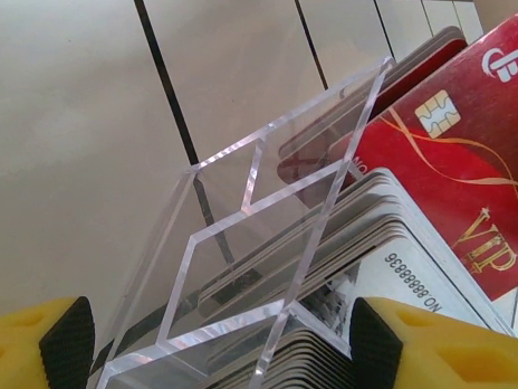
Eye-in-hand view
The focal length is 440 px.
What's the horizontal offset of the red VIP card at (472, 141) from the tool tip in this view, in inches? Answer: From here, 2.4 inches right.
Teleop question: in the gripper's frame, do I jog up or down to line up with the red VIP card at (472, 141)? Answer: Move the gripper up.
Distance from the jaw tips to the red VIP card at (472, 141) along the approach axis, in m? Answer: 0.028 metres.
